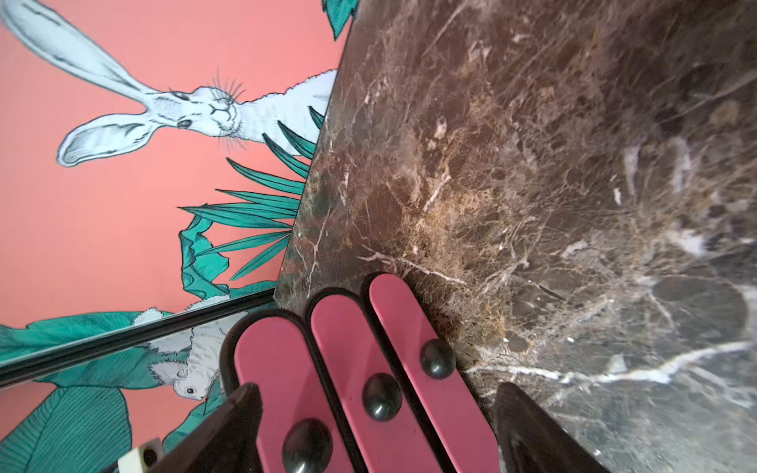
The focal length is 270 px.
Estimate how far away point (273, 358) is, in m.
0.196
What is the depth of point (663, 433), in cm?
14.7
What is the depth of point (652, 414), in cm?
14.9
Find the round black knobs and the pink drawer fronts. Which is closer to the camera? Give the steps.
Round black knobs: at (381, 396), depth ≈ 18.9 cm
Pink drawer fronts: at (340, 340), depth ≈ 22.4 cm
Compare the depths: 18.9 < 22.4
Closer to the camera: round black knobs
